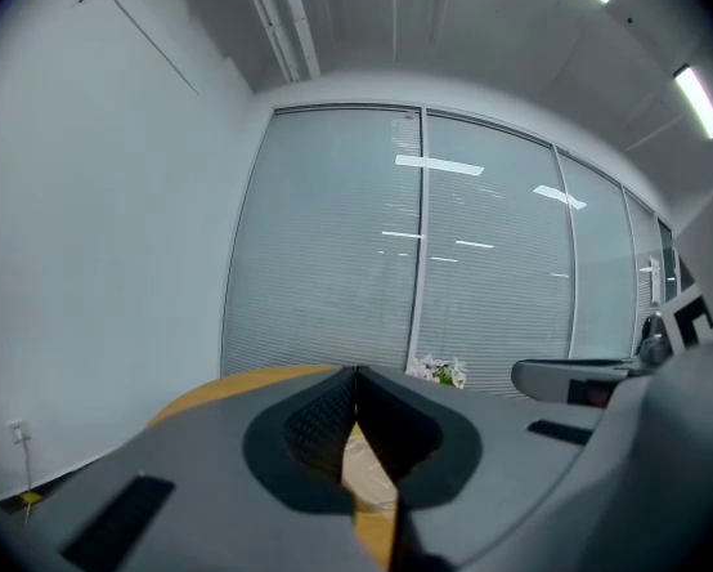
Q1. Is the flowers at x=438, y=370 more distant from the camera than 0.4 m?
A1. Yes.

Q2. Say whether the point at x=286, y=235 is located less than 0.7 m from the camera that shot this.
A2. No.

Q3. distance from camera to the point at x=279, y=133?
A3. About 1.015 m.

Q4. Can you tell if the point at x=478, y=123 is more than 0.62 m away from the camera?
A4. Yes.

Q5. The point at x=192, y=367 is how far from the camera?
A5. About 0.842 m.

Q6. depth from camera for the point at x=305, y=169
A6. About 0.999 m.

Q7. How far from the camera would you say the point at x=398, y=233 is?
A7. About 0.967 m.

